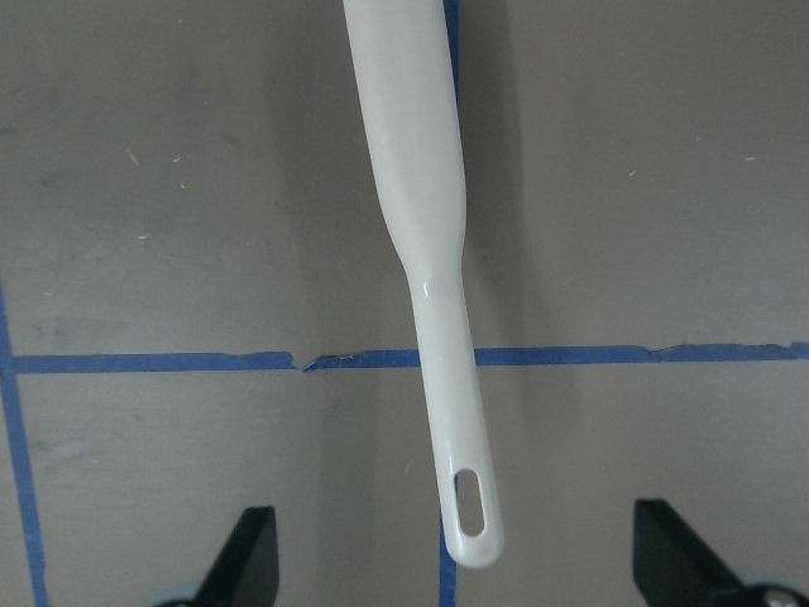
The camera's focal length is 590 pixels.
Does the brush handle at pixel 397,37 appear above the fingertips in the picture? Yes.
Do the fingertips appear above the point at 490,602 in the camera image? Yes.
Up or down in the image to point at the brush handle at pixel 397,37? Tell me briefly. Direction: up.
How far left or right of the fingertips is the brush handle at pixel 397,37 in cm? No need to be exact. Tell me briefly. Looks like 2 centimetres to the left.
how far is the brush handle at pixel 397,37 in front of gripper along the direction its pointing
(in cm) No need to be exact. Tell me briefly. 15 centimetres.
